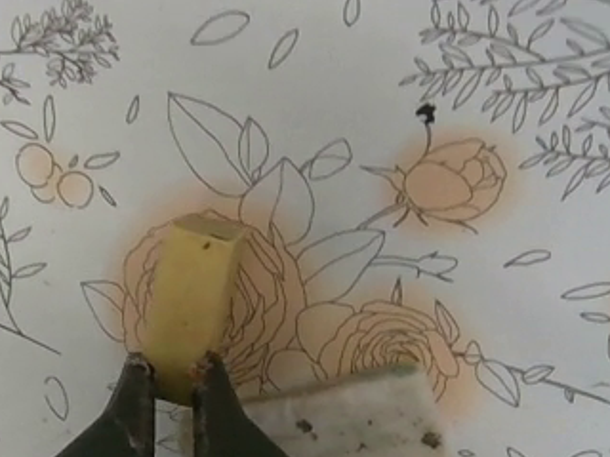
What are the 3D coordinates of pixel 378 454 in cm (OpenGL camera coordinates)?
(1.5, -4.8, -16.0)

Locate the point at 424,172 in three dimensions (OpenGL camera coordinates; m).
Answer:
(0.023, 0.011, -0.157)

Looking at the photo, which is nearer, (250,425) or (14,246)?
(250,425)

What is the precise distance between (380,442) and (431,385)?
0.016m

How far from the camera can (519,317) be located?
16.1 centimetres

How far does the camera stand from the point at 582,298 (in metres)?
0.159

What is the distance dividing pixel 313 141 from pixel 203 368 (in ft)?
0.173

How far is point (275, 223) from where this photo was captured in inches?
6.29

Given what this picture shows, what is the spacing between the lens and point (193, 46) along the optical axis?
155 mm

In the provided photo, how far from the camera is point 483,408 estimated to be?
164 millimetres

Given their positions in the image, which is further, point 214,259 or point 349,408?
point 349,408

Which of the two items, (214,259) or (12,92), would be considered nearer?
(214,259)

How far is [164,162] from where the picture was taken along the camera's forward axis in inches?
6.26

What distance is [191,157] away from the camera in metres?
0.159

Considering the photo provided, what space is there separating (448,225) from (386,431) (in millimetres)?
45

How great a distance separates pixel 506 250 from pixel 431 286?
0.016 meters

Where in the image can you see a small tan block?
[199,301]

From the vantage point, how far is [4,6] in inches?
6.12
